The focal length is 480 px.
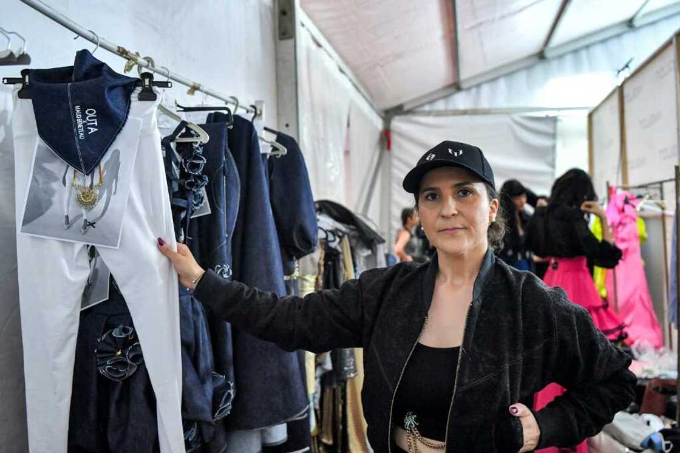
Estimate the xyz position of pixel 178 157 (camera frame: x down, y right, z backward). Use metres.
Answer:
(-0.17, -0.39, -1.17)

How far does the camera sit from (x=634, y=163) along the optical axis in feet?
12.7

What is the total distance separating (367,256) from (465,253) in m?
1.50

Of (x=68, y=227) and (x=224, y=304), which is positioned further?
(x=224, y=304)

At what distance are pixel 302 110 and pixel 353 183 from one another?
6.16ft

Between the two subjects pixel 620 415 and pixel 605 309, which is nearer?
pixel 620 415

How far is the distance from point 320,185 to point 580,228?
1515 mm

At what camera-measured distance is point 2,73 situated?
38.5 inches

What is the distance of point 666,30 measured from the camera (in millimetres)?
5586

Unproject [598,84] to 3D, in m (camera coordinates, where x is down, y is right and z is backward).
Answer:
(-1.70, 3.11, -5.82)

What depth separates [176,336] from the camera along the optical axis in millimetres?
1022

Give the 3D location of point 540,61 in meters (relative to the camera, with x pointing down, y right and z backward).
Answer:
(-2.03, 2.45, -5.95)

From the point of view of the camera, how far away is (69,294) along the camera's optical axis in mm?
919

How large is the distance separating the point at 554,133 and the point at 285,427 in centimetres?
550

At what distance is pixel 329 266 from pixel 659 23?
223 inches

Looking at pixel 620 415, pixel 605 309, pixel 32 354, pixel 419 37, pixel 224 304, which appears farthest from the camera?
pixel 419 37

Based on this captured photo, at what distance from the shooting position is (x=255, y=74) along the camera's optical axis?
2.19m

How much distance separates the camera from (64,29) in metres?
1.13

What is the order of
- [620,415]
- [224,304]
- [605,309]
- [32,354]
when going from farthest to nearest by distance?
[605,309]
[620,415]
[224,304]
[32,354]

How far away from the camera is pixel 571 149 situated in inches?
236

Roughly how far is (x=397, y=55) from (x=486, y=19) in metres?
0.79

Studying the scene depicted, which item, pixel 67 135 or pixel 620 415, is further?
pixel 620 415

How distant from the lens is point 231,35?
200cm
